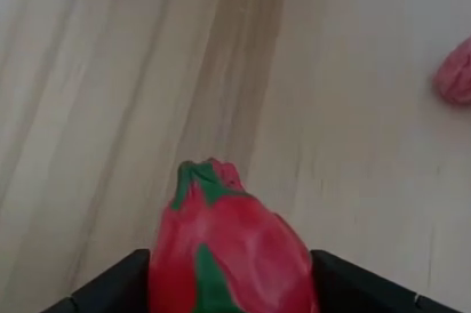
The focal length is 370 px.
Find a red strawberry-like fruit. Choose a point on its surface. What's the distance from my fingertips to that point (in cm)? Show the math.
Where the fingertips would meet: at (231, 270), depth ≈ 11.0 cm
Red strawberry-like fruit: at (231, 290), depth ≈ 8.0 cm
Ahead = object depth - fingertip depth = 8.0 - 11.0 = -3.0 cm
Right of the fingertips ≈ -0.3 cm
Down from the fingertips ≈ -0.1 cm
Straight-line distance = sqrt(ahead^2 + right^2 + down^2) = sqrt((-3.0)^2 + (-0.3)^2 + (-0.1)^2) = 3.0 cm
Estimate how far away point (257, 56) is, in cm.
15.4
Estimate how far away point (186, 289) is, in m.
0.083
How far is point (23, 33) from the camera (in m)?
0.159
